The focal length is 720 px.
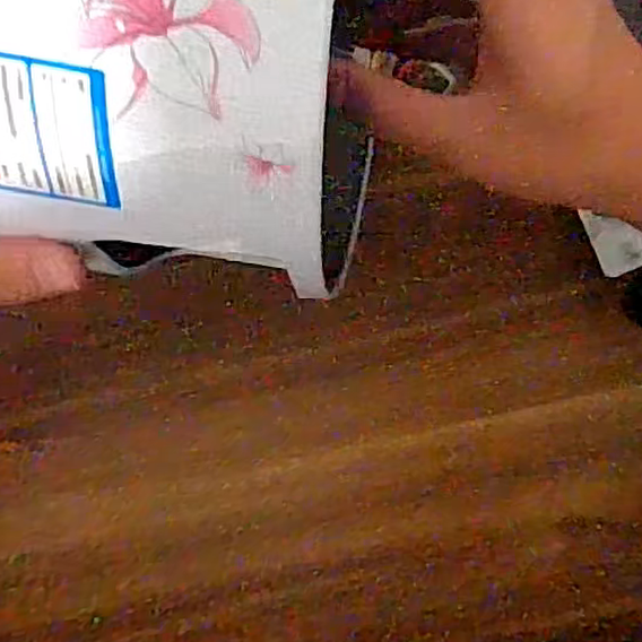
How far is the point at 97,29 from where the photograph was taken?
184mm

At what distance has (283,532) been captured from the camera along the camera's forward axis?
14.74 inches

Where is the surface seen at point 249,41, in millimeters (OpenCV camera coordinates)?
(-18, -71, 179)

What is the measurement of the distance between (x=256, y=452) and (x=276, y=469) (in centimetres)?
1.3

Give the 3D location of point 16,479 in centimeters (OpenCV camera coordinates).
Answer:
(-13.5, 6.9, 35.7)

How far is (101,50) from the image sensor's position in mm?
186

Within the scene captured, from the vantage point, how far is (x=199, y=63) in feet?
0.605

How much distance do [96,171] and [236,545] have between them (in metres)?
0.223

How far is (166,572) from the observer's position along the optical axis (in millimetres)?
370

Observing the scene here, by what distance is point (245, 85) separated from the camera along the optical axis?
18.5 cm

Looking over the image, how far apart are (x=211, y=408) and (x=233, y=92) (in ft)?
0.703

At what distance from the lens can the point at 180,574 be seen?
14.59 inches

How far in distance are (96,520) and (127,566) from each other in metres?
0.026

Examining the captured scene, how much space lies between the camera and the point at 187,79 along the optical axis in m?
0.187

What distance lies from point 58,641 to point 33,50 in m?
0.270

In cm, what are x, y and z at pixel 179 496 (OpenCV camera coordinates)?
(-6.6, 8.3, 37.4)

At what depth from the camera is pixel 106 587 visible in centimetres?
36.4

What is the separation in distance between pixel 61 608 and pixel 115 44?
0.888ft
